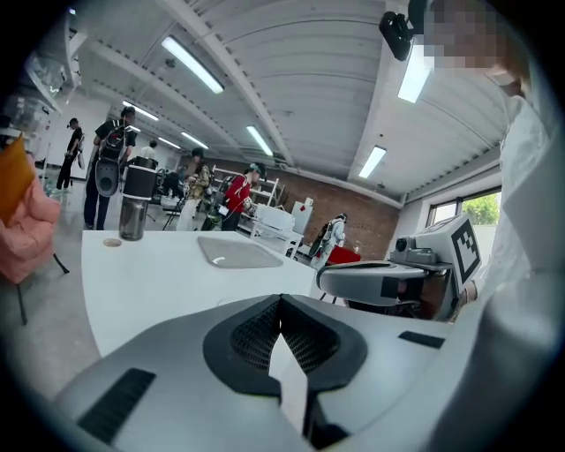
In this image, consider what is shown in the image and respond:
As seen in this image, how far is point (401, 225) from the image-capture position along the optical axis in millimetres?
3148

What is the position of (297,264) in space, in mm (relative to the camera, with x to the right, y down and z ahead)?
(82, 210, 742)

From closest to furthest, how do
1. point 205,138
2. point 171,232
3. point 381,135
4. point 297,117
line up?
1. point 171,232
2. point 381,135
3. point 297,117
4. point 205,138

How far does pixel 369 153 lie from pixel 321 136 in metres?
1.103

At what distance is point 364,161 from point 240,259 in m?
3.572

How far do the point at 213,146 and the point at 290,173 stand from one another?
334.3cm

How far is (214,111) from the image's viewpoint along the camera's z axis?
2.572 metres

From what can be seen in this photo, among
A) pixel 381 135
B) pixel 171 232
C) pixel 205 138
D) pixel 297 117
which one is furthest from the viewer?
pixel 205 138

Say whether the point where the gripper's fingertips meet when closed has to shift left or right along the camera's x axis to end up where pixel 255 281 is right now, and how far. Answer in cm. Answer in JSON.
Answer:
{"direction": "left", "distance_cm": 9.8}

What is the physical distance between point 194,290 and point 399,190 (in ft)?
15.593

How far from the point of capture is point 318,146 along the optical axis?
302.5cm

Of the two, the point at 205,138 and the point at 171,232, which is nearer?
the point at 171,232

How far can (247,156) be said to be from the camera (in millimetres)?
4554

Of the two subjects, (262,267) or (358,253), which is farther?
(358,253)

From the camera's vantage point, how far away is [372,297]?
0.309 ft

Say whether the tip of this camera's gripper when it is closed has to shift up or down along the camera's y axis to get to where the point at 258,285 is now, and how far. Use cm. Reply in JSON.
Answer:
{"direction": "down", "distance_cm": 13.1}

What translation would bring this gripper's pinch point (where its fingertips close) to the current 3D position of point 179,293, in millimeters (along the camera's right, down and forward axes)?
(-233, 91, 122)

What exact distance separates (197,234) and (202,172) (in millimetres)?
1882

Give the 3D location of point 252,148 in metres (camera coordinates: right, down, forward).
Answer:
(-1.040, -2.760, 4.218)

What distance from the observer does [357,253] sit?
149.66 inches

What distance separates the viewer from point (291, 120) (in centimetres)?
235.3

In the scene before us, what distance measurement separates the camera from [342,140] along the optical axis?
7.979 feet

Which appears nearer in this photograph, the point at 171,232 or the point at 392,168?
the point at 171,232

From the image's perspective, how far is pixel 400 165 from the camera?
2188 mm

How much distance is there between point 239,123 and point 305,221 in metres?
3.287

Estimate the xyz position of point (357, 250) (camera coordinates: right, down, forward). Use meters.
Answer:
(2.307, 0.706, 3.808)

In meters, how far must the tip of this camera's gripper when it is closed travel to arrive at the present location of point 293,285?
0.421
